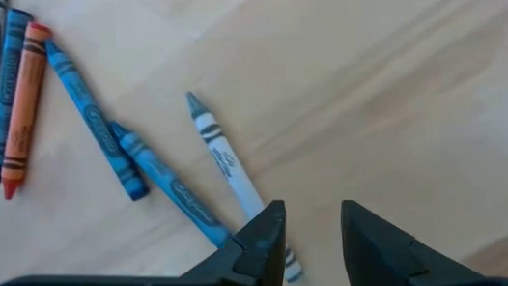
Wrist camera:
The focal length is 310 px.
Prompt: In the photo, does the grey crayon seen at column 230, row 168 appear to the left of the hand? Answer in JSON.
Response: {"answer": true}

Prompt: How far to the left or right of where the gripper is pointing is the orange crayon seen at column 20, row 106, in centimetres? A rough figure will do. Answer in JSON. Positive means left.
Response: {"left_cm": 14}

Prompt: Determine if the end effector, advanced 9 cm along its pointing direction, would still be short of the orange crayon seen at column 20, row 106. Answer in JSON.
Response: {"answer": false}

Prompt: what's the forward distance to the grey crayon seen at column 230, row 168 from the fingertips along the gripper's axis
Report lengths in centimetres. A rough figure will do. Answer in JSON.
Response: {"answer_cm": 3}

